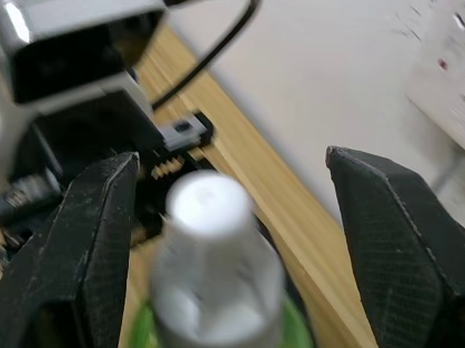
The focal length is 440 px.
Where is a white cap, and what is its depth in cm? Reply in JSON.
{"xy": [215, 274], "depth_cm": 8.1}
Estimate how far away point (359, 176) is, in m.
0.090
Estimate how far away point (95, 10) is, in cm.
9.9
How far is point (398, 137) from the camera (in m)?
0.294
